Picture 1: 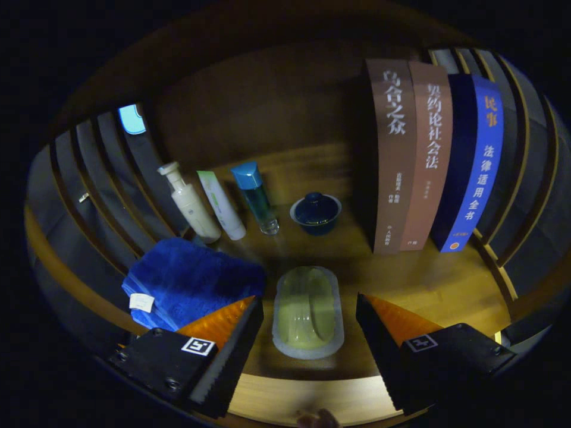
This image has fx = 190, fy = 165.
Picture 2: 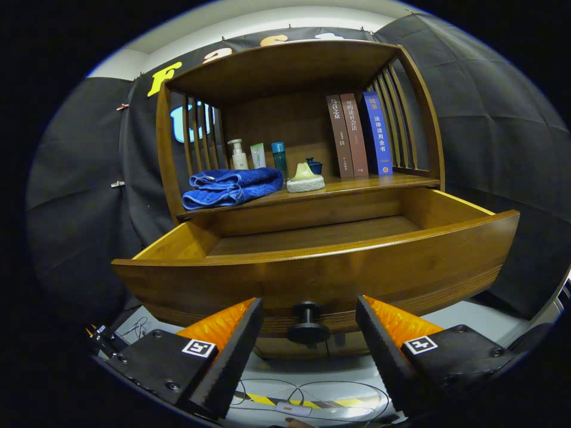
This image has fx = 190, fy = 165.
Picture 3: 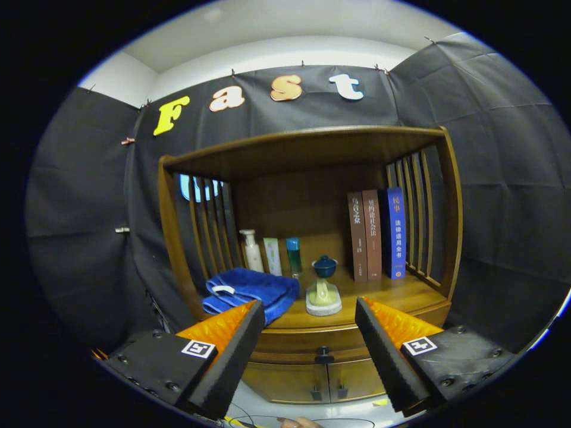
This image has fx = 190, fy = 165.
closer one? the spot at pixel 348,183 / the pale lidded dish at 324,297 From the camera's viewpoint, the closer of the spot at pixel 348,183 and the pale lidded dish at 324,297 is the pale lidded dish at 324,297.
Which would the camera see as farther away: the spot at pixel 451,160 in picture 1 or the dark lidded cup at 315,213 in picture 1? Of the spot at pixel 451,160 in picture 1 and the dark lidded cup at 315,213 in picture 1, the one sitting further away is the dark lidded cup at 315,213 in picture 1.
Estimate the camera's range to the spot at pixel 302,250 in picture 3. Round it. From where the picture was taken, the spot at pixel 302,250 in picture 3 is about 25 inches away.
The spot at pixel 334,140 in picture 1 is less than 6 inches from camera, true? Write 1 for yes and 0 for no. 0
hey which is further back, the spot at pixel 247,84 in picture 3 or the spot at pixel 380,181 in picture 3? When the spot at pixel 247,84 in picture 3 and the spot at pixel 380,181 in picture 3 are compared by camera distance, the farther is the spot at pixel 247,84 in picture 3.
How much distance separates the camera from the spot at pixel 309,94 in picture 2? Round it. From the lens, the spot at pixel 309,94 in picture 2 is about 22 inches away.
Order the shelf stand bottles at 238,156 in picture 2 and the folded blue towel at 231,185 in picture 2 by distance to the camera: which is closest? Between the folded blue towel at 231,185 in picture 2 and the shelf stand bottles at 238,156 in picture 2, the nearer to the camera turns out to be the folded blue towel.
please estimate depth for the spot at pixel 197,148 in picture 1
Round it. The camera is separated from the spot at pixel 197,148 in picture 1 by 13 inches.
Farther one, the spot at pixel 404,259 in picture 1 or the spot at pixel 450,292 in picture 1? Between the spot at pixel 404,259 in picture 1 and the spot at pixel 450,292 in picture 1, the object deeper in the scene is the spot at pixel 404,259 in picture 1.
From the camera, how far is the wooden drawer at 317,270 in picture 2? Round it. The distance between the lens and the wooden drawer at 317,270 in picture 2 is 5 inches.
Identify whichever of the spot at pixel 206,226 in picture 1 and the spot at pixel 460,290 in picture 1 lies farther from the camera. Comparing the spot at pixel 460,290 in picture 1 and the spot at pixel 206,226 in picture 1, the more distant object is the spot at pixel 206,226 in picture 1.
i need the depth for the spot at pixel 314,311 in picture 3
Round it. Relative to the camera, the spot at pixel 314,311 in picture 3 sits at a depth of 13 inches.
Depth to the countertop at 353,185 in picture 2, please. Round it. Seen from the camera, the countertop at 353,185 in picture 2 lies at a depth of 13 inches.
